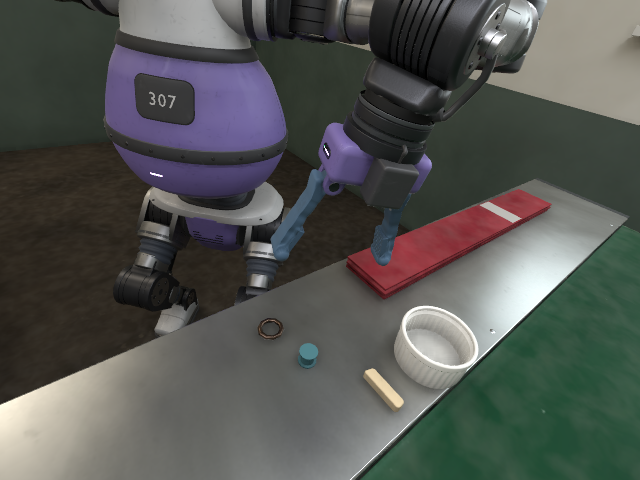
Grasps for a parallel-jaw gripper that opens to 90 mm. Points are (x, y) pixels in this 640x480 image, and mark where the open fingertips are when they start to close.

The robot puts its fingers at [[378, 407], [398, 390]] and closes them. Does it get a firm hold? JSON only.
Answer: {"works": true}

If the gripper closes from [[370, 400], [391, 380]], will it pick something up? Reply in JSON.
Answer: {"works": true}

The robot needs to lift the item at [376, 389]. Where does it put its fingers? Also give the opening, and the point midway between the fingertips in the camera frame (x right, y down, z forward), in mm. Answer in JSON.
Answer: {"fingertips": [[371, 400], [392, 383]], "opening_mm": 35, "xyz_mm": [69, 169, 372]}

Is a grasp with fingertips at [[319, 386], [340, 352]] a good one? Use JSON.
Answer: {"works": false, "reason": "misses"}

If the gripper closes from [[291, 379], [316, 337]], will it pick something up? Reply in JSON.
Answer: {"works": true}

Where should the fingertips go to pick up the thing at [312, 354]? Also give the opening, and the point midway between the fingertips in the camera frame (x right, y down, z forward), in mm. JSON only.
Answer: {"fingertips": [[289, 355], [324, 363]], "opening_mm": 42, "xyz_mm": [-15, 139, 389]}

